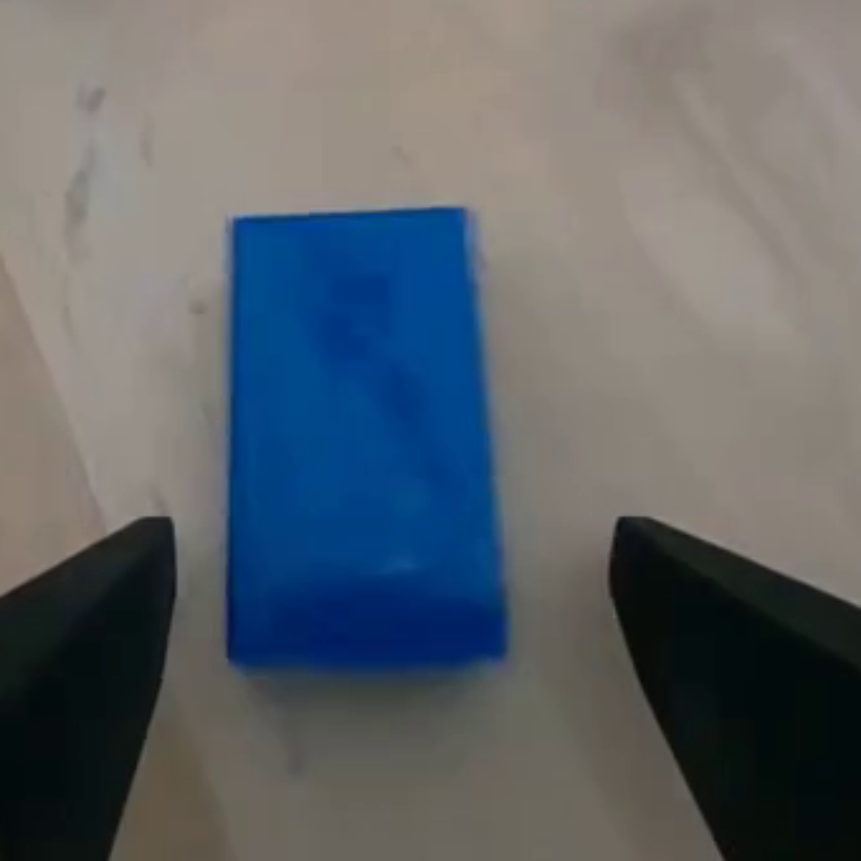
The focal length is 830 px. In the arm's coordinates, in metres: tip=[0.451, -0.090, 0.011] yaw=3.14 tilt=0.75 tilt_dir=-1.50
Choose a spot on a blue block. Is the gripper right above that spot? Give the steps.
Blue block: at (360, 431)
Going straight down, the gripper lands at: (394, 548)
Error right in the picture ≈ -0.004 m
Error up in the picture ≈ 0.013 m
Picture right, in the arm's axes = (cos(yaw), sin(yaw)) = (cos(3.14), sin(3.14)) = (-1.000, 0.002)
Picture up, in the arm's axes = (-sin(yaw), cos(yaw)) = (-0.002, -1.000)
Move = error right * picture right + error up * picture up = -0.004 * (-1.000, 0.002) + 0.013 * (-0.002, -1.000) = (0.004, -0.013) m
New position = tip + move = (0.451, -0.090) + (0.004, -0.013) = (0.455, -0.103) m
Distance to move = sqrt(0.004^2 + (-0.013)^2) = 0.014 m
Lined up (within 0.02 m)? 0.014 < 0.02, so yes
